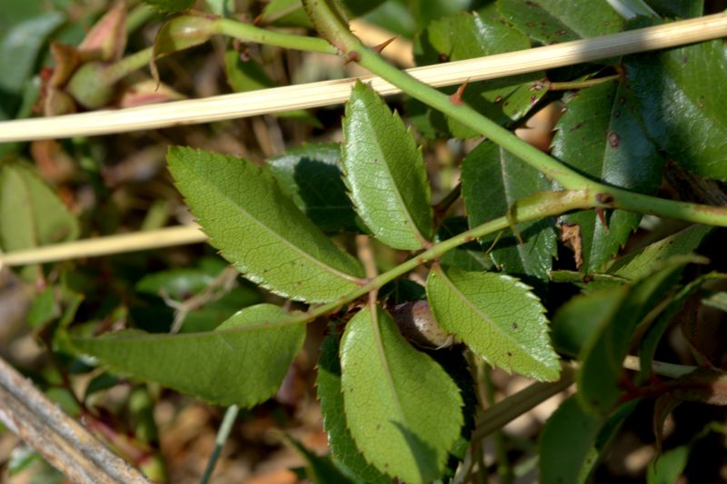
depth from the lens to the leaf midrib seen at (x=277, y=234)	0.159 m.
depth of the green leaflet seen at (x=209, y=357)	0.145 m.
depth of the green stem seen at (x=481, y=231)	0.159 m.
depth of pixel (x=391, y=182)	0.161 m.
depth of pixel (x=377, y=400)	0.151 m.
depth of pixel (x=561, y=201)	0.159 m.
